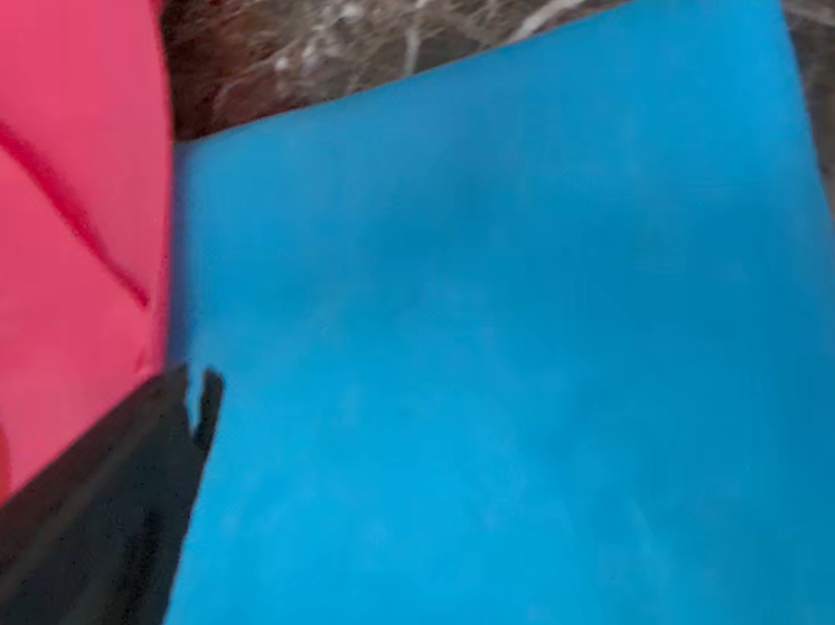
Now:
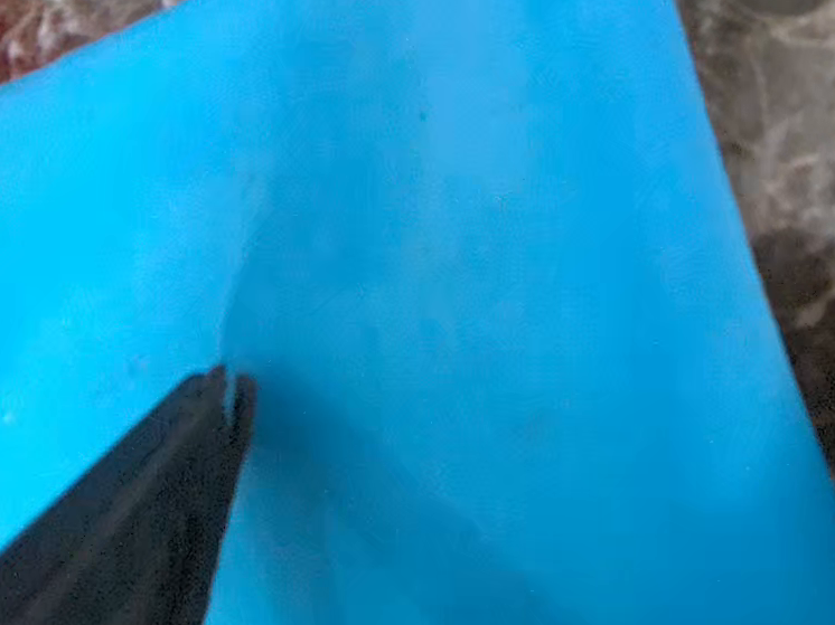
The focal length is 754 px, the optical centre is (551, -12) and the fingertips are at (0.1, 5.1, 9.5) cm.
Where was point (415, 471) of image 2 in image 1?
[613, 402]
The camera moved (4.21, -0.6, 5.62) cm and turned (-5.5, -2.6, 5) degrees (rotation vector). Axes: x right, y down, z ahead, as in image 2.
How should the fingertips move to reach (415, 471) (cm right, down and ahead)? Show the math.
In image 1: (613, 402)
Lens distortion: small
With the camera's turn undone = (613, 402) rotated by (5.5, 2.6, -5) degrees = (675, 306)
Shift in x = 675 - 415 = 260 px
Pixels from centre = 675 - 551 = 124 px
Depth = (focal length * move right - pixels from centre * move ahead) / shift = (754 * 4.21 - 124 * 5.62) / 260 = (3174.34 - 696.88) / 260 = 2477.46 / 260 = 9.5 cm
Right of the camera ≈ -1.7 cm
Down from the camera ≈ 5.7 cm
Offset = (right, down, depth) - fingertips = (-1.7, 5.7, 9.5) - (0.1, 5.1, 9.5) = (-1.8, 0.6, 0.0) cm
Would the fingertips close on that exact spot? yes
